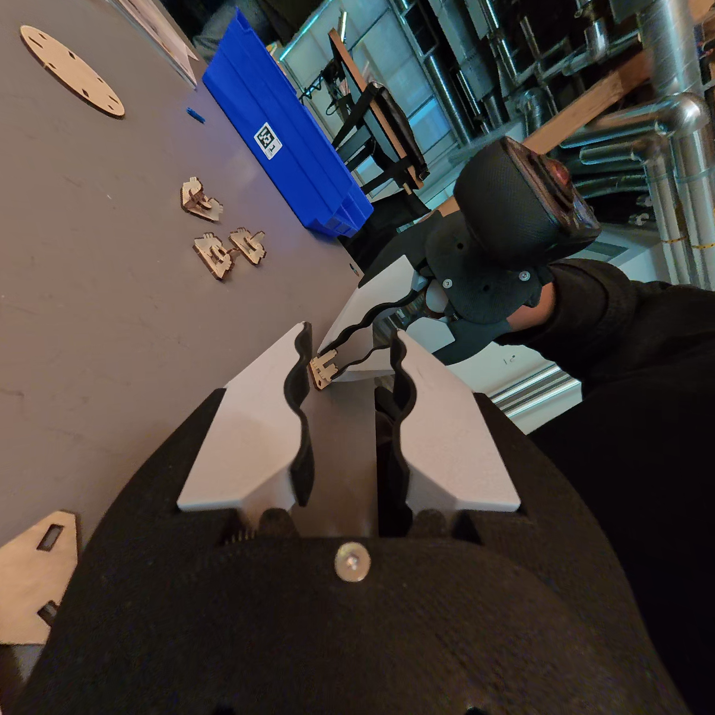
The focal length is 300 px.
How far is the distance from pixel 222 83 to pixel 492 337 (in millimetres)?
556

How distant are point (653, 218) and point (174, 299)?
395.3 cm

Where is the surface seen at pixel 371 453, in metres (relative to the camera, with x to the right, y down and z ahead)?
(0.012, 0.082, 0.255)

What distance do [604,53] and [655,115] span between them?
26.93 inches

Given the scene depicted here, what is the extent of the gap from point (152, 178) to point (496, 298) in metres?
0.24

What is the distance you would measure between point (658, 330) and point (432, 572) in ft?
1.19

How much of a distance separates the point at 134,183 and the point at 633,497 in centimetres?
35.7

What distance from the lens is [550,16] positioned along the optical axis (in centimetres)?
291.0

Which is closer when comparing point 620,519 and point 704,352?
point 620,519

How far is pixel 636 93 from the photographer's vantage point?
8.062 feet

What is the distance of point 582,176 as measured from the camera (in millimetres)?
3209

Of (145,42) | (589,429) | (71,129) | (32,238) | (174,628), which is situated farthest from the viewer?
(145,42)

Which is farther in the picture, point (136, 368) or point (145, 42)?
point (145, 42)

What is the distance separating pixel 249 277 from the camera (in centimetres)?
24.8

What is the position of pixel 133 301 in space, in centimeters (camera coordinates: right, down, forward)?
(-10.6, -2.6, 14.2)

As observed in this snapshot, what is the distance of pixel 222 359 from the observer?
6.70 inches

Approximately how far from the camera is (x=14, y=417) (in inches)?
3.42

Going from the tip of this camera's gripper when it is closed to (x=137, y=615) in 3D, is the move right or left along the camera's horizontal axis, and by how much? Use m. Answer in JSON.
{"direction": "left", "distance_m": 0.032}

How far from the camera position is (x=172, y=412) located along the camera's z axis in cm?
12.7

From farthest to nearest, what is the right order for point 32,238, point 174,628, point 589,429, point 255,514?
point 589,429, point 32,238, point 255,514, point 174,628

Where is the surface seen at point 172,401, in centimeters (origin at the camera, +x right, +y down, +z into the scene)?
(-8.0, 1.9, 13.1)

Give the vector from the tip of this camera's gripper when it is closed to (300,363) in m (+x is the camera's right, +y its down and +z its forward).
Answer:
(-0.020, 0.016, -0.048)

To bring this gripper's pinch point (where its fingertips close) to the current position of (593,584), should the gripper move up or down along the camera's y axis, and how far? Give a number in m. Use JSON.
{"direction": "down", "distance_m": 0.053}

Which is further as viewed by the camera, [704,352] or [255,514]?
[704,352]

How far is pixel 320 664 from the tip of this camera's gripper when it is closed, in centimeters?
12.6

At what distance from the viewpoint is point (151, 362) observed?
13.2 centimetres

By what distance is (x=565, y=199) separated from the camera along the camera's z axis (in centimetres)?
10.4
